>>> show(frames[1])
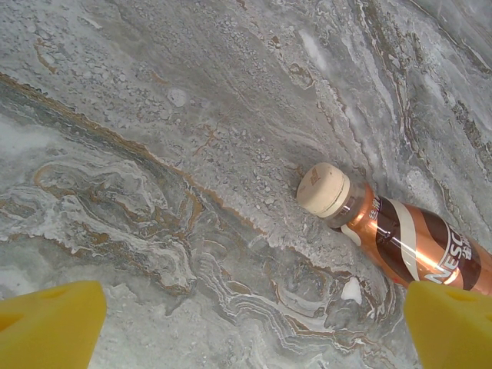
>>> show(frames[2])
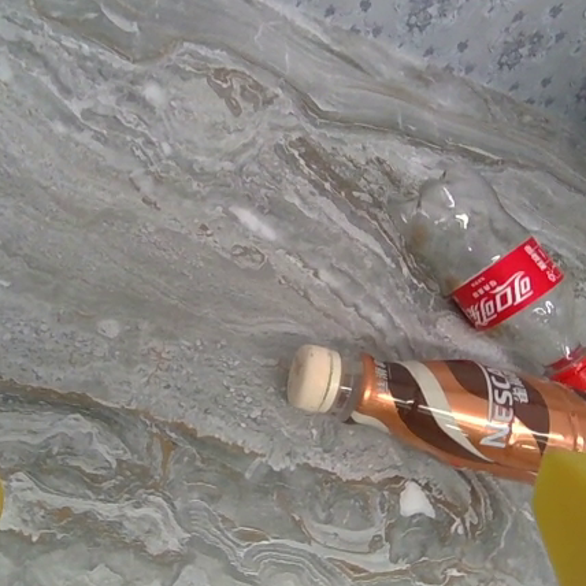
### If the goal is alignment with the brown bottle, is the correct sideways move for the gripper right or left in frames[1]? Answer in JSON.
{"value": "right"}

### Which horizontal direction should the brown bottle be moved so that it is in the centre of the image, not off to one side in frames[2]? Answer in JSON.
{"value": "left"}

